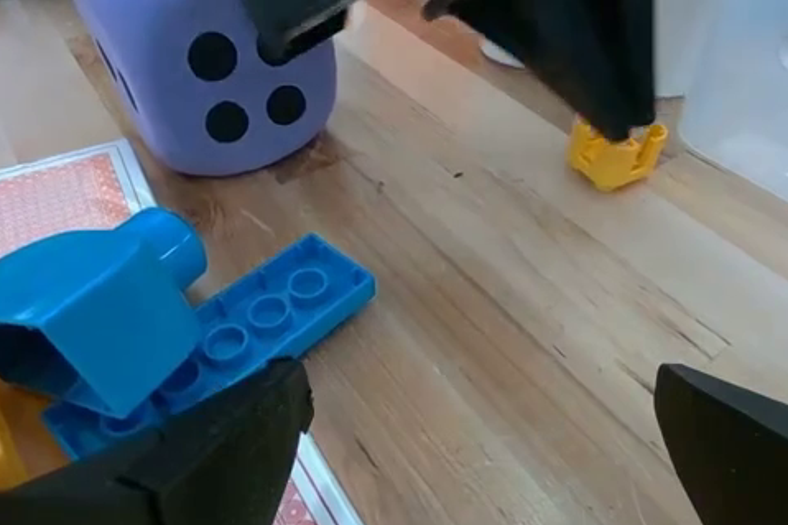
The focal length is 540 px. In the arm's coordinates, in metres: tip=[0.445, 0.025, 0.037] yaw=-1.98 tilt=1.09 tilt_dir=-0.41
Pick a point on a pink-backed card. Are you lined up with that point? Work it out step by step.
Pink-backed card: at (20, 216)
Going straight down, the gripper lands at: (470, 484)
Error right in the picture ≈ -0.155 m
Error up in the picture ≈ 0.084 m
Picture right, in the arm's axes = (cos(yaw), sin(yaw)) = (cos(-1.98), sin(-1.98)) = (-0.398, -0.917)
Picture up, in the arm's axes = (-sin(yaw), cos(yaw)) = (0.917, -0.398)
Move = error right · picture right + error up · picture up = -0.155 · (-0.398, -0.917) + 0.084 · (0.917, -0.398) = (0.139, 0.109) m
Target = tip + move = (0.445, 0.025) + (0.139, 0.109) = (0.584, 0.134) m
Distance to move = √(0.139² + 0.109²) = 0.177 m
Lined up (within 0.02 m)? 0.177 ≥ 0.02, so no
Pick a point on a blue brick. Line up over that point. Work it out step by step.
Blue brick: at (153, 323)
Going straight down, the gripper lands at: (470, 484)
Error right in the picture ≈ -0.082 m
Error up in the picture ≈ 0.026 m
Picture right, in the arm's axes = (cos(yaw), sin(yaw)) = (cos(-1.98), sin(-1.98)) = (-0.398, -0.917)
Picture up, in the arm's axes = (-sin(yaw), cos(yaw)) = (0.917, -0.398)
Move = error right · picture right + error up · picture up = -0.082 · (-0.398, -0.917) + 0.026 · (0.917, -0.398) = (0.056, 0.065) m
Target = tip + move = (0.445, 0.025) + (0.056, 0.065) = (0.501, 0.090) m
Distance to move = √(0.056² + 0.065²) = 0.086 m
Lined up before moving (within 0.02 m)? 0.086 ≥ 0.02, so no
